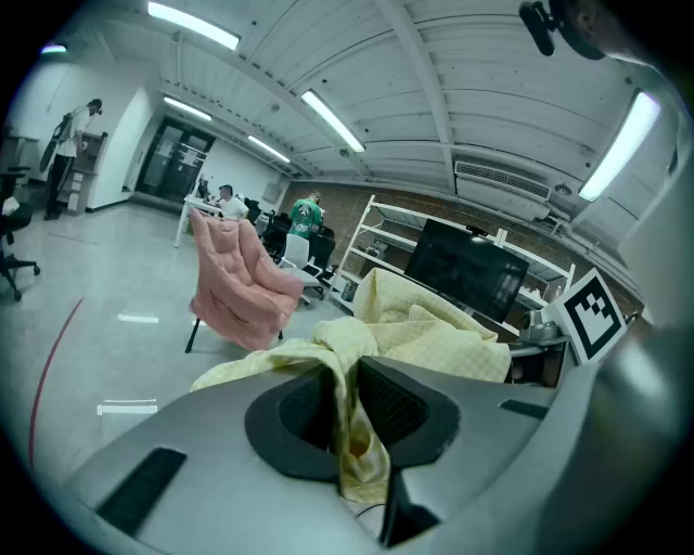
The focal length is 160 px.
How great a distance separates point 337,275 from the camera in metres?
2.778

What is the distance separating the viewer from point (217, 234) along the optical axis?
30.51 inches

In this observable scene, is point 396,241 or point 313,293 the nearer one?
point 396,241

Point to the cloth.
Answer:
(354, 423)

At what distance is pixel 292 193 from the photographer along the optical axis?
17.255 feet

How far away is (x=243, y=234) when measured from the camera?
1.071 meters

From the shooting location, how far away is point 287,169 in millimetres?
4760

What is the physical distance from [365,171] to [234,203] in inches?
110.08

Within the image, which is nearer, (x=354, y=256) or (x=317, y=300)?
(x=317, y=300)

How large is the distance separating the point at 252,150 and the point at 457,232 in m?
5.646

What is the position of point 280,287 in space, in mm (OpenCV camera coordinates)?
(-496, 91, 1141)

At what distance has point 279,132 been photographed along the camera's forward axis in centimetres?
293.3

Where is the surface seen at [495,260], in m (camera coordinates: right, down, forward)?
(1.516, -0.152, 1.355)

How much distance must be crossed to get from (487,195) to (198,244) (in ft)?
10.135

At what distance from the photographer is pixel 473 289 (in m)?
1.456

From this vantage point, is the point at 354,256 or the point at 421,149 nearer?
the point at 421,149

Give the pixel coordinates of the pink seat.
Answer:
[239, 282]

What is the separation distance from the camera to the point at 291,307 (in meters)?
1.103

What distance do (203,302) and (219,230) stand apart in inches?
16.64
